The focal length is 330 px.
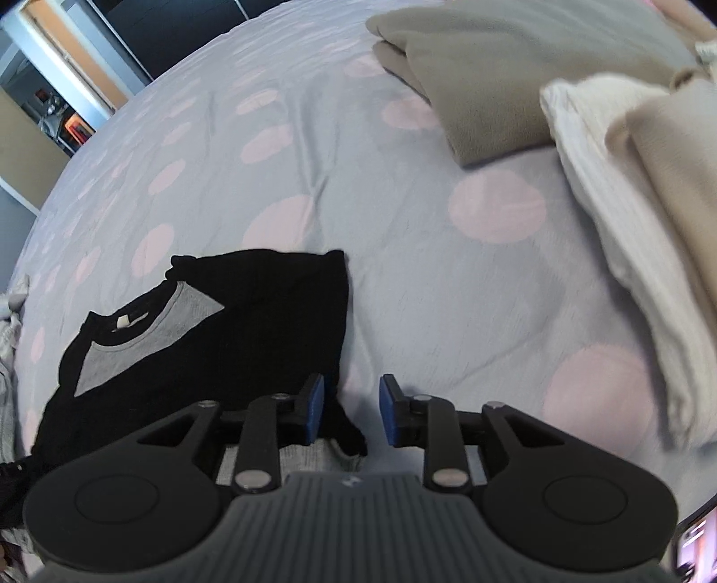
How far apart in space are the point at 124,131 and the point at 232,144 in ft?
2.162

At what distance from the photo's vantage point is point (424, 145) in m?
0.263

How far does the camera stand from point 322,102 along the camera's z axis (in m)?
0.350

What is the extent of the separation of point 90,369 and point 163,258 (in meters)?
0.148

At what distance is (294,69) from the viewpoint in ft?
1.445

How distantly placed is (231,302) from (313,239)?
0.078 metres

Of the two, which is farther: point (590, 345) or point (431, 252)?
point (431, 252)

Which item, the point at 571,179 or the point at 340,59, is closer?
the point at 571,179

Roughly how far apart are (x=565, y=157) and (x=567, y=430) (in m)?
0.148

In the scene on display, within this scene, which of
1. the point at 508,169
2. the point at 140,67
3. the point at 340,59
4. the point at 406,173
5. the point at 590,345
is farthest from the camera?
the point at 140,67

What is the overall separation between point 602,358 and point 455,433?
137mm

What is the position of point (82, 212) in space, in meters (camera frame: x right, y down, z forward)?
(-0.583, -0.194, 0.528)

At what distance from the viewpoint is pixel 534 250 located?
19.1 centimetres

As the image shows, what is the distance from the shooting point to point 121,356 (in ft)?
0.870

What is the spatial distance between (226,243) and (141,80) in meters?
2.238

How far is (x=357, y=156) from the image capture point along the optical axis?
0.282m

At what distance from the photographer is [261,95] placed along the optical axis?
16.83 inches

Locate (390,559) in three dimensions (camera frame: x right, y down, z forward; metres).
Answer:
(0.005, 0.036, 0.038)

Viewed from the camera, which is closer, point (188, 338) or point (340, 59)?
point (188, 338)

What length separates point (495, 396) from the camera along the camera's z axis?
0.164 m

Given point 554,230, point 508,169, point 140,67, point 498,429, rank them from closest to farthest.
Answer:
1. point 498,429
2. point 554,230
3. point 508,169
4. point 140,67

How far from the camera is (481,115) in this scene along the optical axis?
206mm

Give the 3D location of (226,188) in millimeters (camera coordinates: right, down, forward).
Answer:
(-137, -123, 330)
